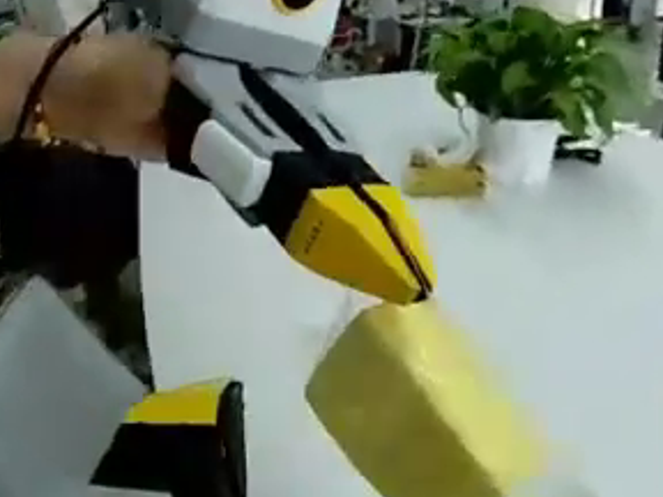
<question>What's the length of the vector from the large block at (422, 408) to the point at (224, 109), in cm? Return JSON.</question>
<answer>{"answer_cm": 12.7}</answer>
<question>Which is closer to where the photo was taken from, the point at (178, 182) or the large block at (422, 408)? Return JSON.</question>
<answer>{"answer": "large block at (422, 408)"}</answer>
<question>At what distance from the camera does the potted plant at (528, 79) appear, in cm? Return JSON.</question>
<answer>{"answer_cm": 66.9}</answer>
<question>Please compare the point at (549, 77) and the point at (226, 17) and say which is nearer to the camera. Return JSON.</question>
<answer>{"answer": "point at (226, 17)"}</answer>
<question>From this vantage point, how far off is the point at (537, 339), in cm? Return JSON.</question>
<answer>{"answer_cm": 47.4}</answer>
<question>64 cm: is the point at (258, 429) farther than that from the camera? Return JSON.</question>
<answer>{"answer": false}</answer>
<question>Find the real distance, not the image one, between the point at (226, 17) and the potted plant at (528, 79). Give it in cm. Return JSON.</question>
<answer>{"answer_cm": 62.2}</answer>
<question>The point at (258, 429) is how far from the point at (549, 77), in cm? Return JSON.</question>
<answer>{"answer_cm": 66.5}</answer>
